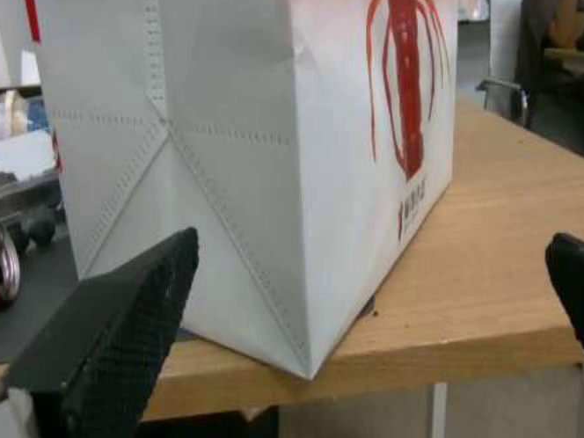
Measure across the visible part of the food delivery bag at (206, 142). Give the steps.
True size ≈ 30.9 cm
Edges: (58, 142), (452, 142)
Apparent size = 452 - 58 = 394 px
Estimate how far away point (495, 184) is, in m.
0.415
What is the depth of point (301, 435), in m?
1.223
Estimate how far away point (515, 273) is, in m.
0.272
